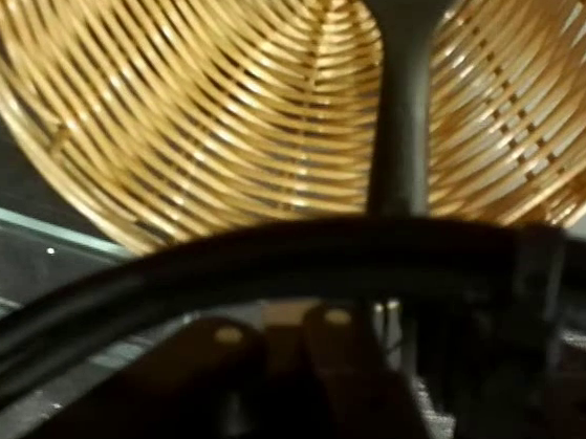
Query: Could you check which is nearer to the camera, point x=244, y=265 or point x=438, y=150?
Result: point x=244, y=265
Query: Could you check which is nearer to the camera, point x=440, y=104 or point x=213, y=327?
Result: point x=213, y=327
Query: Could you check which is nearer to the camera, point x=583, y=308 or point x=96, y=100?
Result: point x=583, y=308
